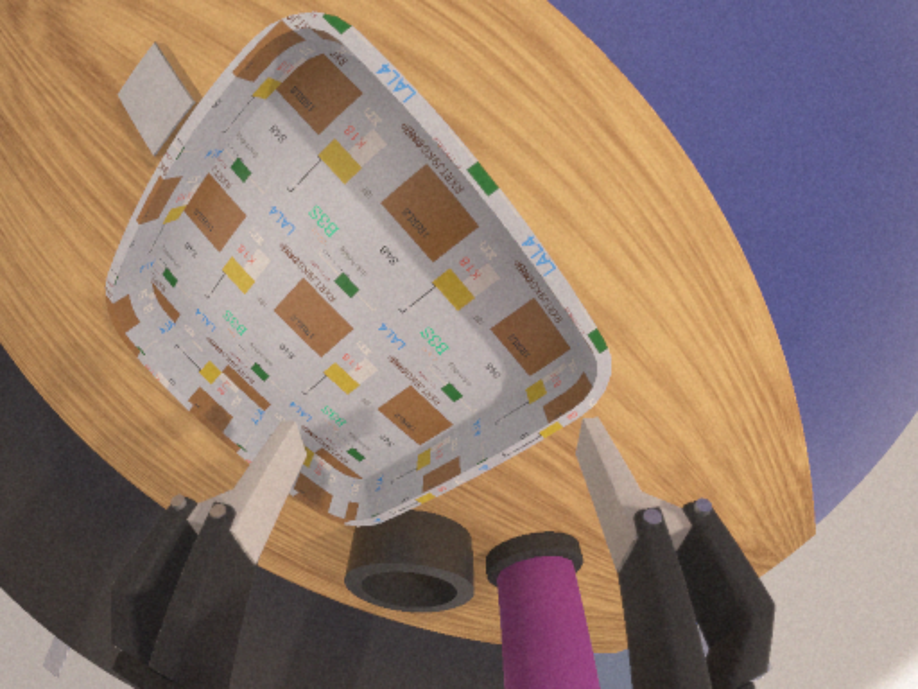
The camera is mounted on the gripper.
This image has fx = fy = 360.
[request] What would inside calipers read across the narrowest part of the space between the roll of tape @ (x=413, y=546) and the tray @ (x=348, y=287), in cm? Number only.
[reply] 4
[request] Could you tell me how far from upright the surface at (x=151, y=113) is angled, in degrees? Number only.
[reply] 90
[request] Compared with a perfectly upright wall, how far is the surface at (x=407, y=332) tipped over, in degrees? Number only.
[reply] 90
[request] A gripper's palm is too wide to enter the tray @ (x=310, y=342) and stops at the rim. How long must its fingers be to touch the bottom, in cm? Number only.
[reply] 3
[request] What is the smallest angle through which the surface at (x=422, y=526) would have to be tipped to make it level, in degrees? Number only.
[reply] 90
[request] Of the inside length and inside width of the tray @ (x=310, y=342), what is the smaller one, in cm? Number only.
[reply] 18
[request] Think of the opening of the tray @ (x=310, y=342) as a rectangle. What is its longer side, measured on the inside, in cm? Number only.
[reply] 20
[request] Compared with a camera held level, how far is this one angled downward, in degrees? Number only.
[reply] 62
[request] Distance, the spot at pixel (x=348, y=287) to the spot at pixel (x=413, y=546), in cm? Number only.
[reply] 18
